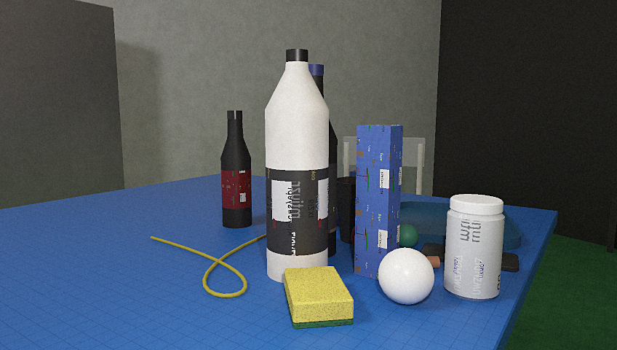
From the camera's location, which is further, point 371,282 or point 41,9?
point 41,9

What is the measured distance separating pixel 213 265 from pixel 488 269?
37.7 cm

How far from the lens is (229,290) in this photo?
55.1cm

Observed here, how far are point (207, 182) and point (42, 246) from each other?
0.662m

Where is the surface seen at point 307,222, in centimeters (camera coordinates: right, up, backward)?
(-0.1, -6.3, -56.1)

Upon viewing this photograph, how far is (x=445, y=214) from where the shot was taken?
0.941m

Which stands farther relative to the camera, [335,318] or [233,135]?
[233,135]

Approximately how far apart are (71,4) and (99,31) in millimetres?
164

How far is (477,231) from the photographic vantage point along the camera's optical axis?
0.503 metres

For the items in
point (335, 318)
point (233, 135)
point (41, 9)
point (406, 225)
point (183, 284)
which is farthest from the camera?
point (41, 9)

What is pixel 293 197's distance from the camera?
0.554 metres

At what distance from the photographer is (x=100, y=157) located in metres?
2.153

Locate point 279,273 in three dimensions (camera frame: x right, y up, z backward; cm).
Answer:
(-4.0, -13.3, -57.7)

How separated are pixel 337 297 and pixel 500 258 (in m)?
0.214

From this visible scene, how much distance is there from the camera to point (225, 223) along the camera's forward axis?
84.5 cm

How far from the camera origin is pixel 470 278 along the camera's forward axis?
0.514 metres

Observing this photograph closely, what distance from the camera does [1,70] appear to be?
5.810ft

